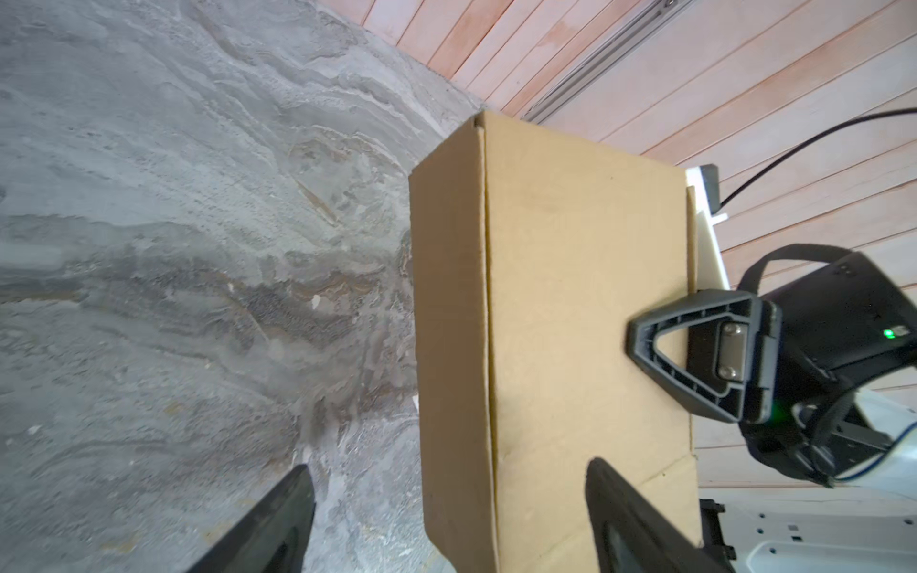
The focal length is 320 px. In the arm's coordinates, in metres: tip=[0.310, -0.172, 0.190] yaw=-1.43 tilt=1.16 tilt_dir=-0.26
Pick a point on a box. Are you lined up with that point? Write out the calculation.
Box: at (549, 221)
Going straight down, the gripper lands at: (258, 495)
Gap right in the picture ≈ 0.018 m
Gap up in the picture ≈ 0.079 m
Picture right, in the arm's axes = (cos(yaw), sin(yaw)) = (cos(-1.43), sin(-1.43)) = (0.140, -0.990)
Picture up, in the arm's axes = (-sin(yaw), cos(yaw)) = (0.990, 0.140)
Move = gap right · picture right + gap up · picture up = 0.018 · (0.140, -0.990) + 0.079 · (0.990, 0.140) = (0.081, -0.007) m
Goal = tip + move = (0.310, -0.172) + (0.081, -0.007) = (0.391, -0.179) m
Length of the move = √(0.081² + (-0.007)²) = 0.081 m
Lined up (within 0.02 m)? 0.081 ≥ 0.02, so no
